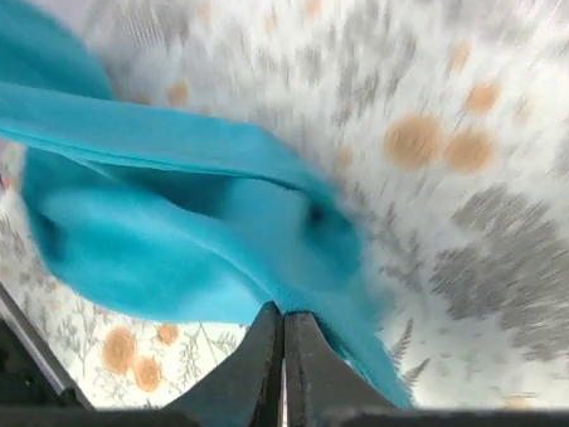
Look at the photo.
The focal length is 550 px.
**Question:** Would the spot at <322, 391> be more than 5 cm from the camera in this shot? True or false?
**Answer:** True.

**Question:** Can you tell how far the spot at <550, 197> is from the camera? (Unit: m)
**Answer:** It's about 0.34 m away.

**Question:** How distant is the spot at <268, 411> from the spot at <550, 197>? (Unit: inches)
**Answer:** I get 12 in.

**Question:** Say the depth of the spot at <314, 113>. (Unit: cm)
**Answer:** It's about 44 cm away.

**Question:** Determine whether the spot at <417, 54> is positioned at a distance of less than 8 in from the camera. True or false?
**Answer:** False.

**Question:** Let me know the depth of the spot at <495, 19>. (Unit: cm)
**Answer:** Close to 39 cm.

